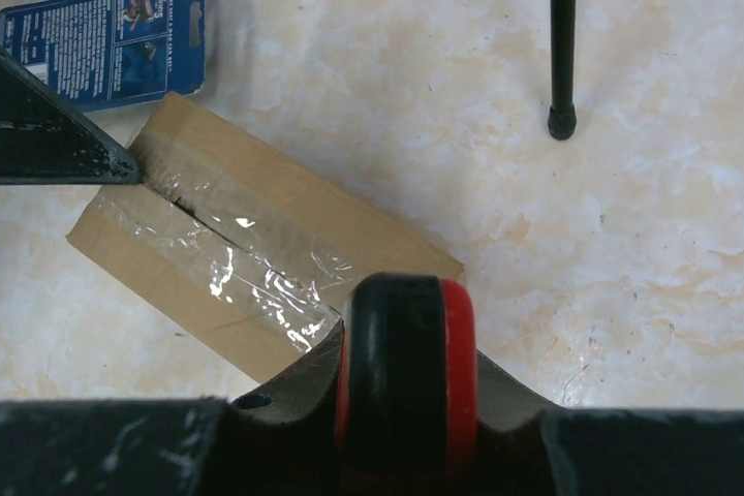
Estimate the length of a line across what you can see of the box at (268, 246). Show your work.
Actual span ≈ 9.4 cm
Endpoints: (203, 341), (318, 177)
Span in the image = √((318 - 203)² + (341 - 177)²) = 200 px
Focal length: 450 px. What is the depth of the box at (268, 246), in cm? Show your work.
Distance from the camera = focal length · actual span / span in the image = 450 · 9.4 / 200 = 21.1 cm
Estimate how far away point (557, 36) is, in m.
0.25
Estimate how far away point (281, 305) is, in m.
0.20
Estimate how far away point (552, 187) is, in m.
0.31
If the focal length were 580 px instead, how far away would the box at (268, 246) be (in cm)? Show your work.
Distance from the camera = focal length · actual span / span in the image = 580 · 9.4 / 200 = 27.3 cm
